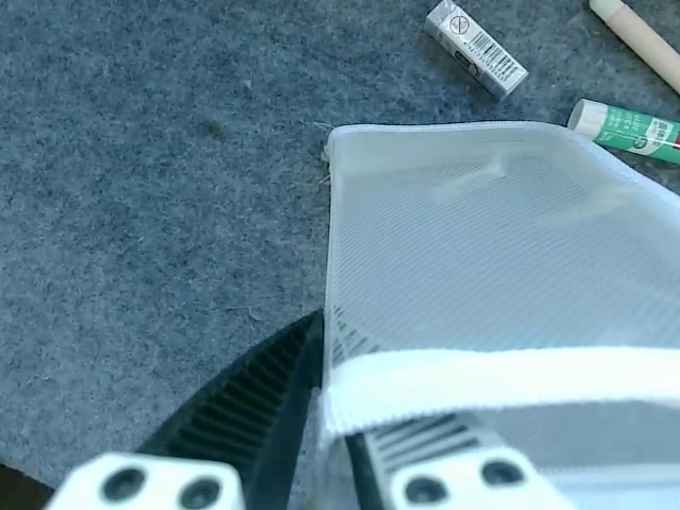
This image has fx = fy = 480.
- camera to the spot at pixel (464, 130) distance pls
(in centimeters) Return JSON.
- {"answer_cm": 25.0}
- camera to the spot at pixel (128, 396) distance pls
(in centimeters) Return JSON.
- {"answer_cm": 27.7}
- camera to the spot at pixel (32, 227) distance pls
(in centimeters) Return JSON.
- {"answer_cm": 28.0}
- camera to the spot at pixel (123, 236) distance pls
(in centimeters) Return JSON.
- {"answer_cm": 27.5}
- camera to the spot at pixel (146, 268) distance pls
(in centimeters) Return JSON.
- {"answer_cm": 27.5}
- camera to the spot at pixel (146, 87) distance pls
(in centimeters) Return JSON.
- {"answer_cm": 27.2}
